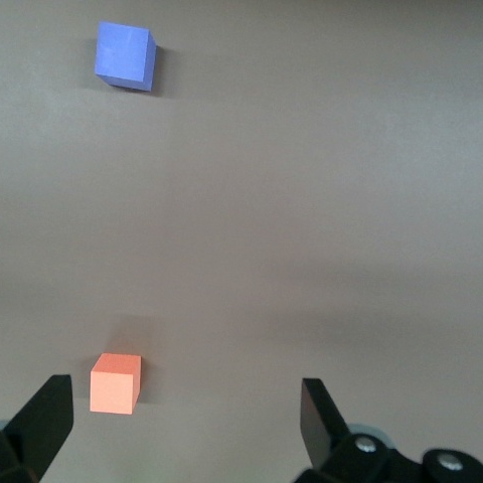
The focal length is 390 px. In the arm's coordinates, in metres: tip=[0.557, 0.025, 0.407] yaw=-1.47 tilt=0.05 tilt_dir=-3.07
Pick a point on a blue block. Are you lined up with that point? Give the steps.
Blue block: at (125, 59)
Where the gripper would land: (206, 237)
Offset right in the image ≈ -0.092 m
Offset up in the image ≈ 0.227 m
Image right, in the arm's axes = (cos(yaw), sin(yaw)) = (cos(-1.47), sin(-1.47)) = (0.101, -0.995)
Image up, in the arm's axes = (-sin(yaw), cos(yaw)) = (0.995, 0.101)
Move = offset right * image right + offset up * image up = -0.092 * (0.101, -0.995) + 0.227 * (0.995, 0.101) = (0.217, 0.114) m
Target = tip + move = (0.557, 0.025) + (0.217, 0.114) = (0.774, 0.139) m
Distance to move = sqrt(0.217^2 + 0.114^2) = 0.245 m
Lined up (within 0.02 m)? 0.245 >= 0.02, so no
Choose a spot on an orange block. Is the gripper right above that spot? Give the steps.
Orange block: at (116, 371)
Where the gripper would land: (206, 237)
Offset right in the image ≈ -0.131 m
Offset up in the image ≈ -0.185 m
Image right, in the arm's axes = (cos(yaw), sin(yaw)) = (cos(-1.47), sin(-1.47)) = (0.101, -0.995)
Image up, in the arm's axes = (-sin(yaw), cos(yaw)) = (0.995, 0.101)
Move = offset right * image right + offset up * image up = -0.131 * (0.101, -0.995) + (-0.185) * (0.995, 0.101) = (-0.197, 0.112) m
Target = tip + move = (0.557, 0.025) + (-0.197, 0.112) = (0.360, 0.137) m
Distance to move = sqrt((-0.197)^2 + 0.112^2) = 0.227 m
Lined up (within 0.02 m)? 0.227 >= 0.02, so no
